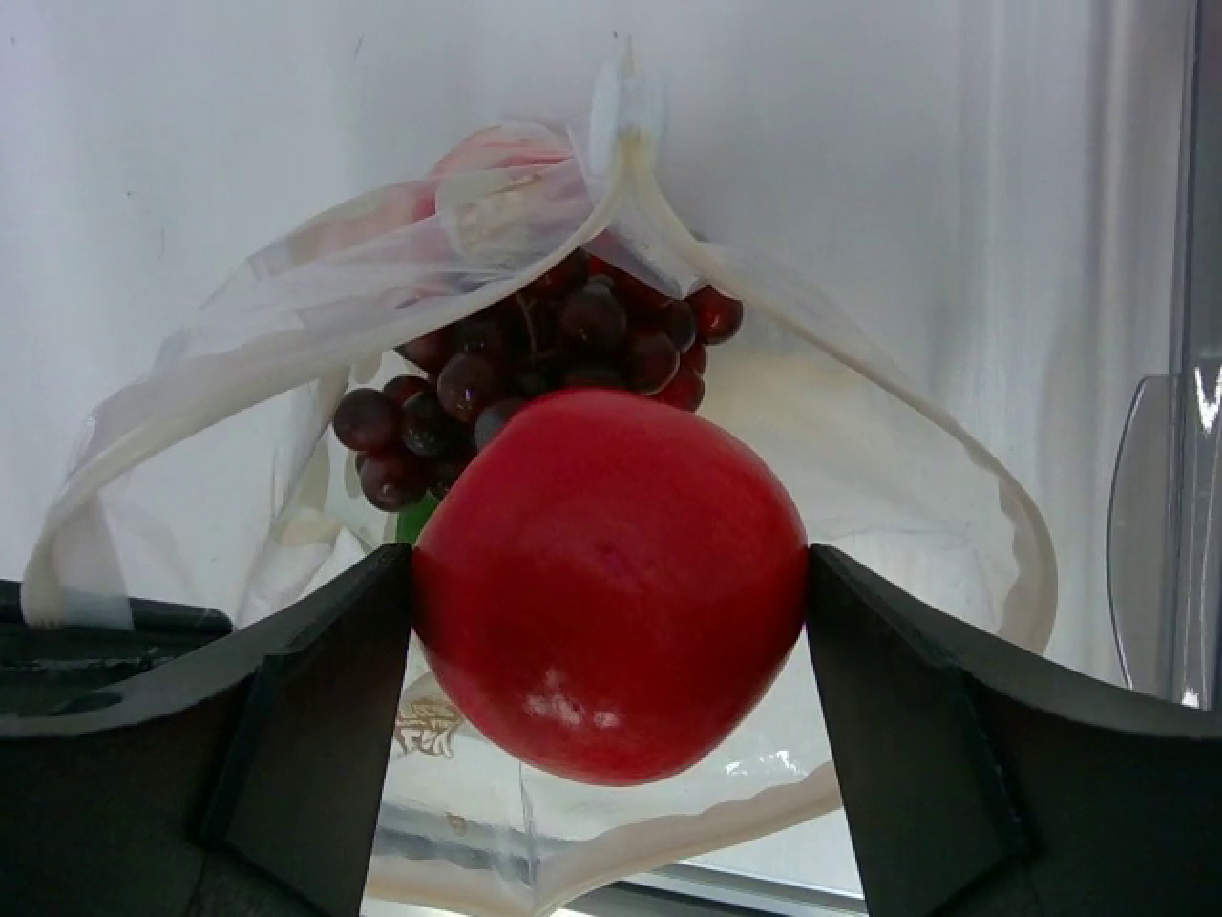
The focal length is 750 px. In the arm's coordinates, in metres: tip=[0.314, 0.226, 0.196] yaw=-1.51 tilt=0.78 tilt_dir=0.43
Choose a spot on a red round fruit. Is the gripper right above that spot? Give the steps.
Red round fruit: at (608, 574)
Spot straight below the gripper: (609, 564)
Error right in the picture ≈ 0.009 m
Error up in the picture ≈ 0.006 m
Picture right, in the arm's axes = (cos(yaw), sin(yaw)) = (cos(-1.51), sin(-1.51)) = (0.061, -0.998)
Picture up, in the arm's axes = (-sin(yaw), cos(yaw)) = (0.998, 0.061)
Move = error right * picture right + error up * picture up = 0.009 * (0.061, -0.998) + 0.006 * (0.998, 0.061) = (0.007, -0.009) m
Goal = tip + move = (0.314, 0.226) + (0.007, -0.009) = (0.321, 0.217) m
Length of the move = sqrt(0.007^2 + (-0.009)^2) = 0.011 m
Lined up (within 0.02 m)? 0.011 < 0.02, so yes
